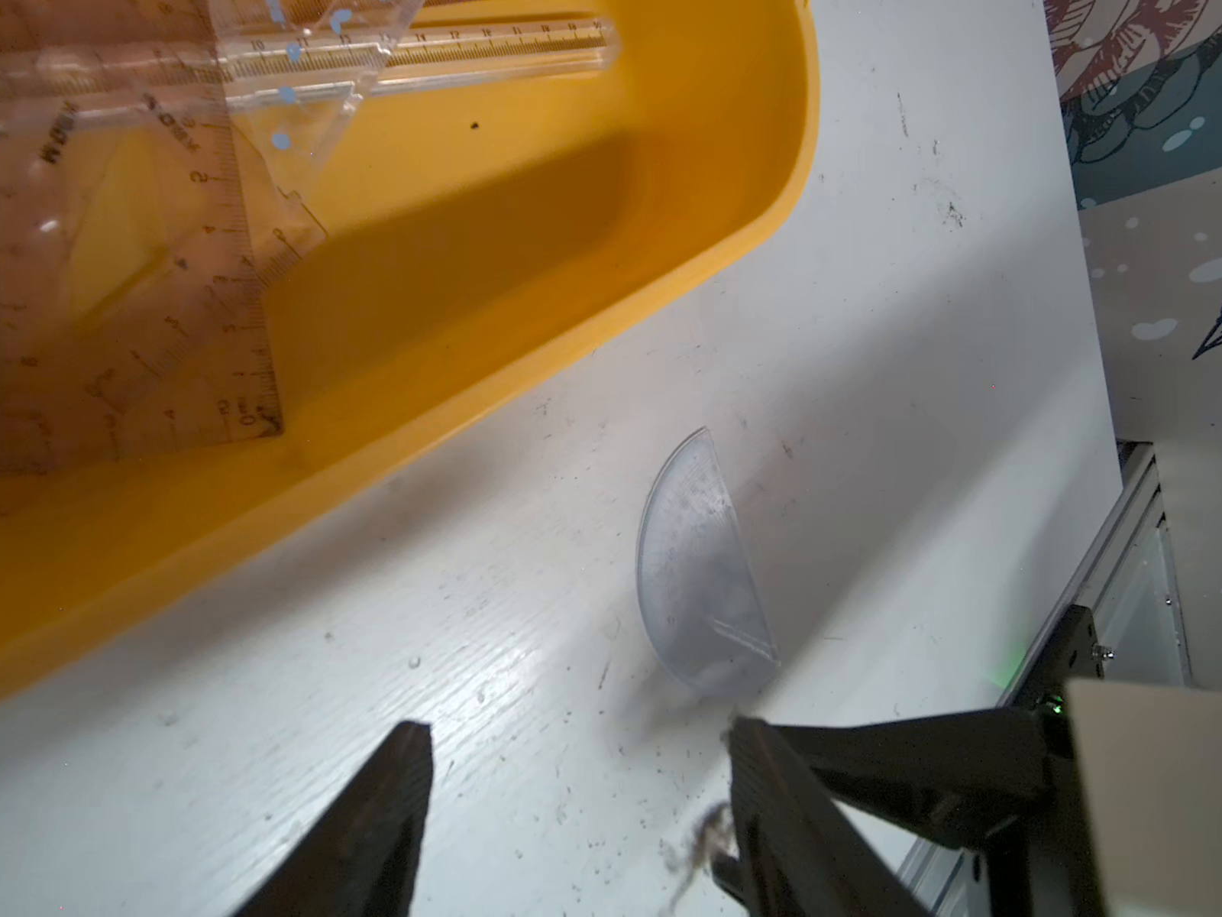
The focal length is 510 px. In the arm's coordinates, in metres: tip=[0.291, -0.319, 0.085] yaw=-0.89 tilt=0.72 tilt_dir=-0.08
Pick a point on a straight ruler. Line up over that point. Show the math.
Straight ruler: pixel (429, 56)
Going straight down, the gripper lands at: (462, 633)
Offset right in the image ~ -0.014 m
Offset up in the image ~ 0.156 m
Image right, in the arm's axes = (cos(yaw), sin(yaw)) = (cos(-0.89), sin(-0.89)) = (0.629, -0.777)
Image up, in the arm's axes = (-sin(yaw), cos(yaw)) = (0.777, 0.629)
Move = offset right * image right + offset up * image up = -0.014 * (0.629, -0.777) + 0.156 * (0.777, 0.629) = (0.112, 0.109) m
Target = tip + move = (0.291, -0.319) + (0.112, 0.109) = (0.403, -0.210) m
Distance to move = sqrt(0.112**2 + 0.109**2) = 0.156 m
Lined up before moving (within 0.02 m)? 0.156 >= 0.02, so no
